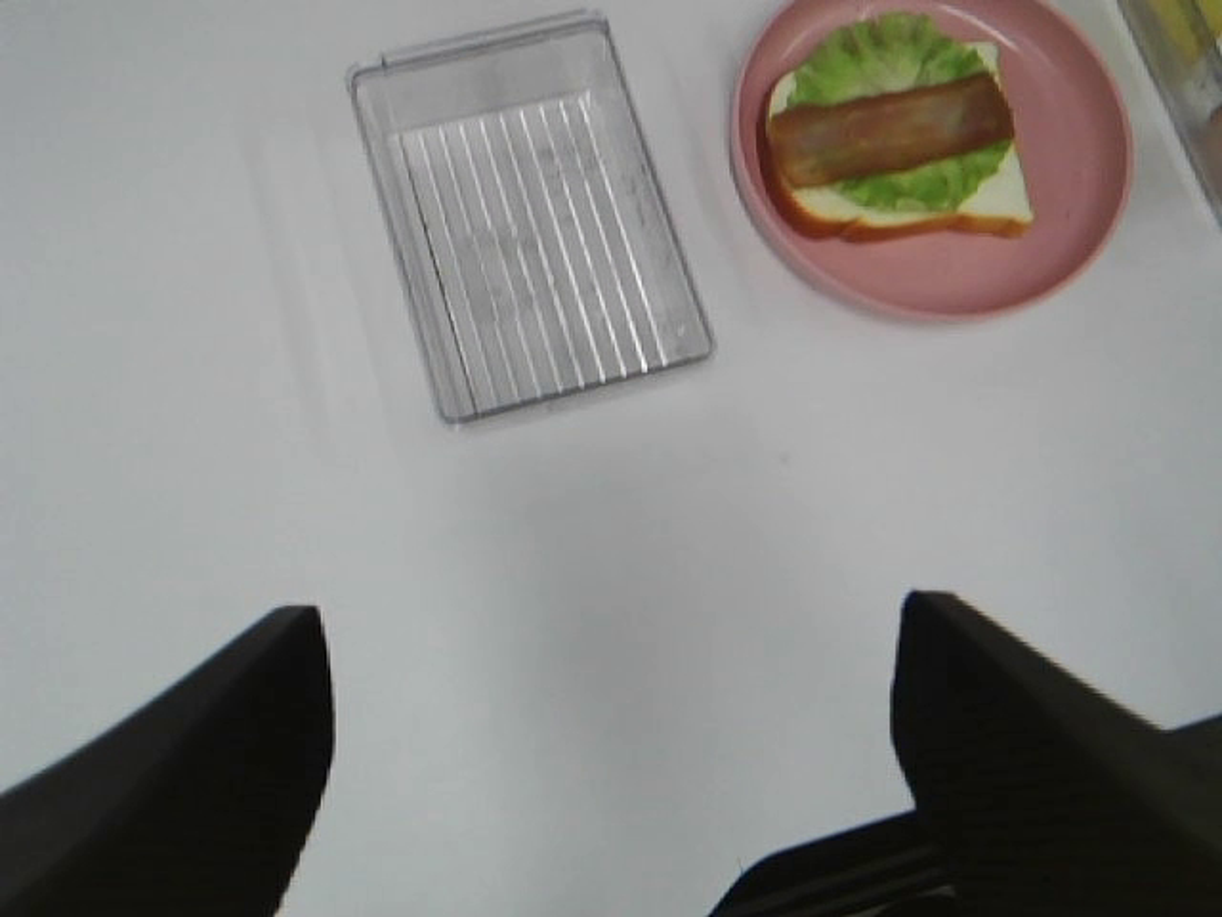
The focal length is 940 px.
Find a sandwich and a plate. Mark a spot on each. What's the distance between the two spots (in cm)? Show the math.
Sandwich: pixel (888, 128), depth ≈ 48.5 cm
Plate: pixel (1072, 123), depth ≈ 51.3 cm
Offset across the image ≈ 10.7 cm
Depth offset = 51.3 − 48.5 = 2.8 cm
Straight-line distance = √(offset across the image² + depth offset²) = √(10.7² + 2.8²) = 11.1 cm
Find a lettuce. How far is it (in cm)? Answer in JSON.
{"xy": [898, 52], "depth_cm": 50.2}
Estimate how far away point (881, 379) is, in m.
0.484
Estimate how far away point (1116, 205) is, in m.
0.481
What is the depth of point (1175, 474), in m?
0.480
